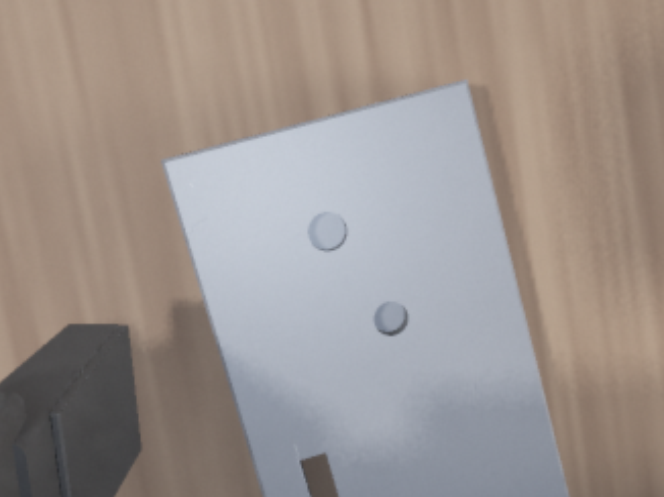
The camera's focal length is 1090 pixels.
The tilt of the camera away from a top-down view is 8°.
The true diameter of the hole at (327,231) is 0.6 cm.
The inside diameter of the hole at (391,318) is 0.5 cm.
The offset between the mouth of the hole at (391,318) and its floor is 0.4 cm.
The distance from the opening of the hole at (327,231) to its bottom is 0.3 cm.
